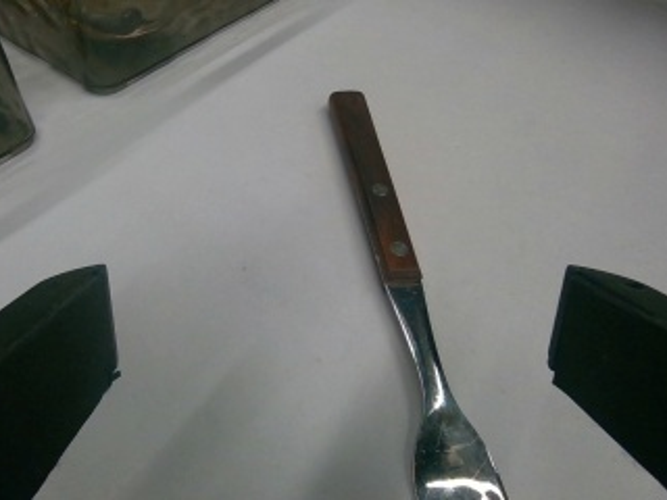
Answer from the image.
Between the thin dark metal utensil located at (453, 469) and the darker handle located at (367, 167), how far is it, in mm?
105 mm.

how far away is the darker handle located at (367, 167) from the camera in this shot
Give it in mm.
172 mm.

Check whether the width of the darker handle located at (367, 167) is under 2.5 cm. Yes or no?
Yes.

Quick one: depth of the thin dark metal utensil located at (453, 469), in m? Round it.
0.12 m.

